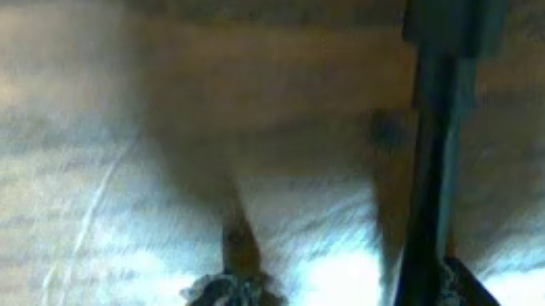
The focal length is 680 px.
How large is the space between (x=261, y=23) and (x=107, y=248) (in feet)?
0.131

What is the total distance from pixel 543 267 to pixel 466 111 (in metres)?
0.025

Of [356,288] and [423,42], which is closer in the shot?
[423,42]

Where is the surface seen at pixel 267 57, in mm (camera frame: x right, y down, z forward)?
(0, -12, 81)

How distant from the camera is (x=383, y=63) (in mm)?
79

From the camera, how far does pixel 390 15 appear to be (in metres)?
0.076

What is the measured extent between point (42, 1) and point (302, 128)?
0.035 metres

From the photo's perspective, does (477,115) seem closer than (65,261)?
Yes

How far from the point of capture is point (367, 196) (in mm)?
87

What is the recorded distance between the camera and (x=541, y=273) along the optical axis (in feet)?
0.289

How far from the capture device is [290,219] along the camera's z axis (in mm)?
90

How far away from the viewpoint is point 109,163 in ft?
0.298

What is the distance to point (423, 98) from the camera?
7.8cm

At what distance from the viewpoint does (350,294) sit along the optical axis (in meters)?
0.095

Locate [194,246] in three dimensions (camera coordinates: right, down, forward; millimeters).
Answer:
(-10, 12, 95)

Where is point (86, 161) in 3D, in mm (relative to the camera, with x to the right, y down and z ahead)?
(-24, 1, 91)

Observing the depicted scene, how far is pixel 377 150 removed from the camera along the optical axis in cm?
8.4

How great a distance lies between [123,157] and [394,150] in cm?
3.5

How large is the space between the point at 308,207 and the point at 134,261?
0.027m

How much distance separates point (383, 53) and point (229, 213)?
0.030 m
